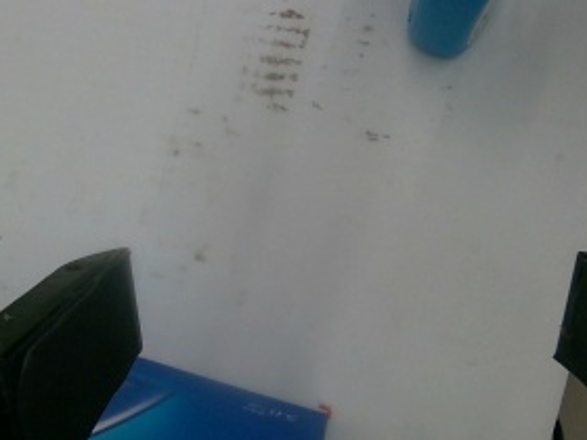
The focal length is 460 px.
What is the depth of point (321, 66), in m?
0.313
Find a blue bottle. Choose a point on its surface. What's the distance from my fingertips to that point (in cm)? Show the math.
Where the fingertips would meet: pixel (341, 282), depth ≈ 11.4 cm
Blue bottle: pixel (445, 24), depth ≈ 26.6 cm
Forward = object depth − fingertip depth = 26.6 − 11.4 = 15.2 cm
Right of the fingertips ≈ 7.5 cm
Down from the fingertips ≈ -14.2 cm
Total distance = √(forward² + right² + down²) = √(15.2² + 7.5² + (-14.2)²) = 22.1 cm
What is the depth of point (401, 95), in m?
0.308
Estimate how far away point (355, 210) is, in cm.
30.8
